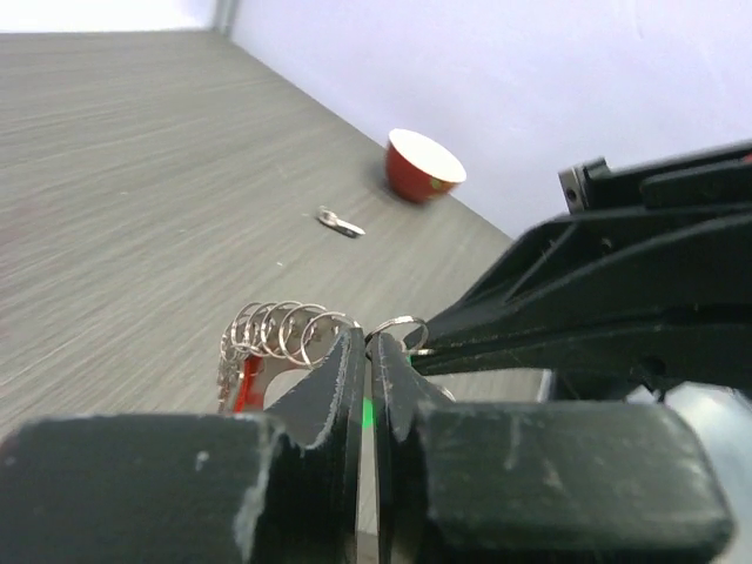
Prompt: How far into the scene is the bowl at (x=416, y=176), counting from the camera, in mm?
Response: around 599 millimetres

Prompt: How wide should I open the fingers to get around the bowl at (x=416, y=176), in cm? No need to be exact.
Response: around 10 centimetres

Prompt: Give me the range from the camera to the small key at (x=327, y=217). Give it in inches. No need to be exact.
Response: around 21 inches

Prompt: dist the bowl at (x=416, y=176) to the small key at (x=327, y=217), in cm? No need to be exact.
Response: around 15 centimetres

